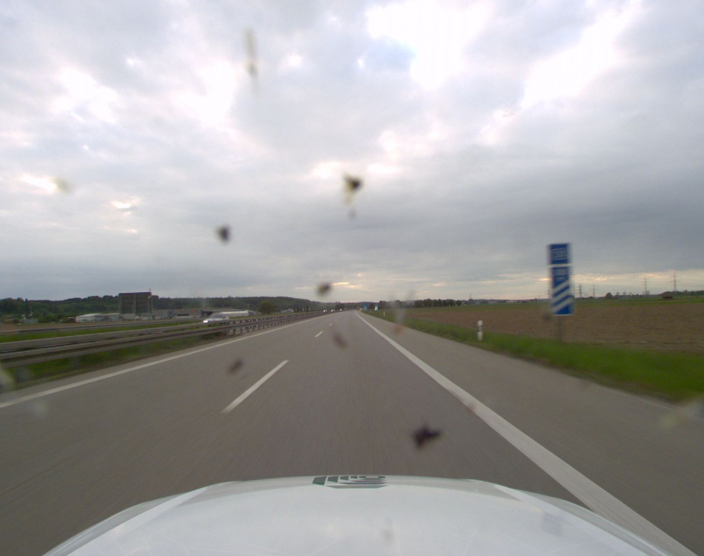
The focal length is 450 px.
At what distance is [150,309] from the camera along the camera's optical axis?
52.7 m

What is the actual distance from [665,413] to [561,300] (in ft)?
25.6

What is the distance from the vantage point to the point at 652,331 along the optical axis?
4385cm

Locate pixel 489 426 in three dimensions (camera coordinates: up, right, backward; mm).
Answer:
(-1869, 1732, -5581)

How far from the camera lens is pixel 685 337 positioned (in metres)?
36.9

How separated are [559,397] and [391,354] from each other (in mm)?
7676

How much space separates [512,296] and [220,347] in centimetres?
1162

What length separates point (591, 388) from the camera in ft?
27.2

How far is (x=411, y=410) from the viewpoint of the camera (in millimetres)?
6584

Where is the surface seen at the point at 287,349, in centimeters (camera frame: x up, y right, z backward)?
(-275, -252, -1710)

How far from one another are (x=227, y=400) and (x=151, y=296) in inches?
1992

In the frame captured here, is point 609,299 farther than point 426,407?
Yes

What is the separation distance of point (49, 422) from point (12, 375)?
5346 millimetres

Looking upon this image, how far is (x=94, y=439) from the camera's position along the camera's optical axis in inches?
204

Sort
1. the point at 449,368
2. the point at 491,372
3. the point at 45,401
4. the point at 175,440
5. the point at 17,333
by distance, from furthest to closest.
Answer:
the point at 17,333 > the point at 449,368 > the point at 491,372 > the point at 45,401 > the point at 175,440

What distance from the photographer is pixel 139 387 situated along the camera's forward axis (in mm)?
8772

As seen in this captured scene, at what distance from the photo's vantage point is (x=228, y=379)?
31.9 feet

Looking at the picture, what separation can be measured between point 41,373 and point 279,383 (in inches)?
255

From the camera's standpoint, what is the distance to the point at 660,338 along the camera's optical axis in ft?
121

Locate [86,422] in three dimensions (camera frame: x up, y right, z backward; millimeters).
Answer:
(-1960, -3659, -5930)

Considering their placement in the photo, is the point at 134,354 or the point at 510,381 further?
the point at 134,354

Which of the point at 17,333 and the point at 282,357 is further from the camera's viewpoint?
the point at 17,333

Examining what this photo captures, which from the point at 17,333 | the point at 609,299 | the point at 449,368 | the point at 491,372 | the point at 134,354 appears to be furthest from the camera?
the point at 17,333
